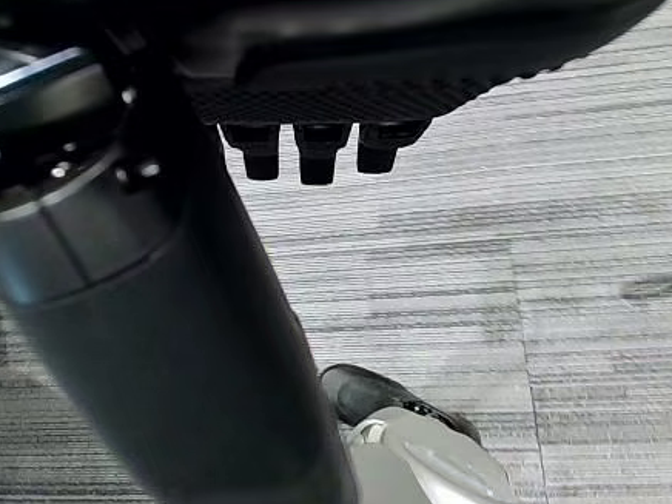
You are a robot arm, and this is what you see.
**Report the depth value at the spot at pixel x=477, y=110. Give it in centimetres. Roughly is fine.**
The camera is 70 centimetres from the spot at pixel x=477, y=110.

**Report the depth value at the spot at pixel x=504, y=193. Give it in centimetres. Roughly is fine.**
The camera is 67 centimetres from the spot at pixel x=504, y=193.

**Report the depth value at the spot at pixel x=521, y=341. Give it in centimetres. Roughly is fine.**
The camera is 61 centimetres from the spot at pixel x=521, y=341.

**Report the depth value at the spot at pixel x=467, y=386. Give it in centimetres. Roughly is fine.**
The camera is 60 centimetres from the spot at pixel x=467, y=386.

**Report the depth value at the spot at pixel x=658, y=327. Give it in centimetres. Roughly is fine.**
The camera is 61 centimetres from the spot at pixel x=658, y=327.

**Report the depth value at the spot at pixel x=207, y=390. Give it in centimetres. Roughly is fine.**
The camera is 6 centimetres from the spot at pixel x=207, y=390.

